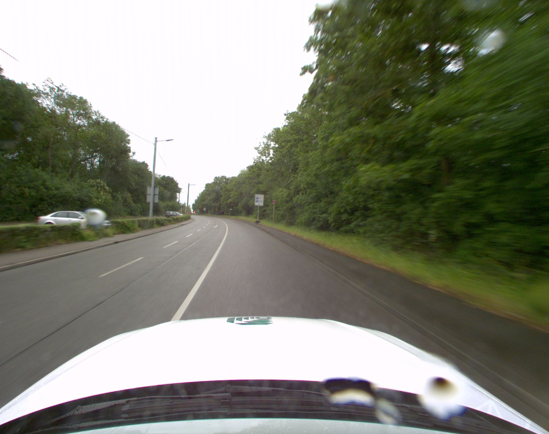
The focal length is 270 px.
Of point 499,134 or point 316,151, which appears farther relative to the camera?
point 316,151

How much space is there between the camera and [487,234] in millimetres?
7731

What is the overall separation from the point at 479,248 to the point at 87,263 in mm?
11800

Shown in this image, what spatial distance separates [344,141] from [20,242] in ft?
40.0

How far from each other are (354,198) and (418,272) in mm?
9225

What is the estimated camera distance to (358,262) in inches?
328

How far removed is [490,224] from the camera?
8017 millimetres

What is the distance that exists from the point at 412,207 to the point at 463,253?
1948 millimetres

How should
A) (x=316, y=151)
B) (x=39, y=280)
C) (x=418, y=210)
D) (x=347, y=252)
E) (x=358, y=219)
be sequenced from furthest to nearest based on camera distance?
(x=316, y=151) → (x=358, y=219) → (x=347, y=252) → (x=418, y=210) → (x=39, y=280)

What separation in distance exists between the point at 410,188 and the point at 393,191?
0.69 m

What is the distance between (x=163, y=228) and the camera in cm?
2669

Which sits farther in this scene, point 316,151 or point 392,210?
point 316,151

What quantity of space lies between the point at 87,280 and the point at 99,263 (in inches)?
100

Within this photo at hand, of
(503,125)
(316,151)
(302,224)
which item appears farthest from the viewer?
(302,224)

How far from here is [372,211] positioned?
14.4 m

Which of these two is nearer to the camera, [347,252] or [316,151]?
[347,252]

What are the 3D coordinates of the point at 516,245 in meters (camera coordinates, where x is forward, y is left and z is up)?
(7.21, -5.67, -0.65)

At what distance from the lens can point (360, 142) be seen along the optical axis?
9.50 metres

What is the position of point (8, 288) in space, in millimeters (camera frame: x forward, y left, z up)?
(5230, 5611, -1490)

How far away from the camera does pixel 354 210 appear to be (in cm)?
1710

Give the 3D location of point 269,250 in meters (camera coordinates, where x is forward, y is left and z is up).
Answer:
(11.60, 0.29, -1.36)

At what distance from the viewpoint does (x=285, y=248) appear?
40.6ft

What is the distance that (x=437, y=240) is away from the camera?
9.85 meters
